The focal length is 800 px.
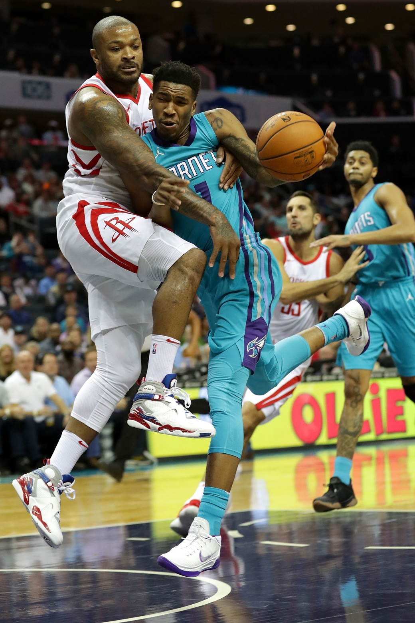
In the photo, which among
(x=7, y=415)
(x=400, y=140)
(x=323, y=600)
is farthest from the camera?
(x=400, y=140)

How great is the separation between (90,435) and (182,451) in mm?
6247

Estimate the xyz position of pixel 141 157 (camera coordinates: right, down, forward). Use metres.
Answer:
(-0.30, -0.70, 3.62)

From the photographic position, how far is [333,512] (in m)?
5.92

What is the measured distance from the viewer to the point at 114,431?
9656 millimetres

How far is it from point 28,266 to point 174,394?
1134 cm

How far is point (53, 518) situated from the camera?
3.74m

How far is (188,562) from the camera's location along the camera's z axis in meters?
3.34

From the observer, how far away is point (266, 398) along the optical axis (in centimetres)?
596

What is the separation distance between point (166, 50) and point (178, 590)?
20.9m

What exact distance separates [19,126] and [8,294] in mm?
6593

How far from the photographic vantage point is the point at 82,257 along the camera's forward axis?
12.9 ft

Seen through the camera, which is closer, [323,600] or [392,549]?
[323,600]

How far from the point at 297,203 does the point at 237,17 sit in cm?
2187

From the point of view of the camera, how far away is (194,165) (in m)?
3.98

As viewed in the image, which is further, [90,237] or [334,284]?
[334,284]

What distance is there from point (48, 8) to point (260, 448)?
18.5 meters

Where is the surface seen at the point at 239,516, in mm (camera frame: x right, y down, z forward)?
(235, 1504, 5875)

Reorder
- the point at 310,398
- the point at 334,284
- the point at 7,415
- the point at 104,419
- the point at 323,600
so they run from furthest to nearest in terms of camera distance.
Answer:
the point at 310,398 → the point at 7,415 → the point at 334,284 → the point at 104,419 → the point at 323,600

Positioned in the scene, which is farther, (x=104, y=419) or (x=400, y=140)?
(x=400, y=140)

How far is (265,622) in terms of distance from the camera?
309 cm

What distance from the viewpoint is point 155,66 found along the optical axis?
2127cm

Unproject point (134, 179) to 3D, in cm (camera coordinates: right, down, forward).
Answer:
(-33, -61, 367)
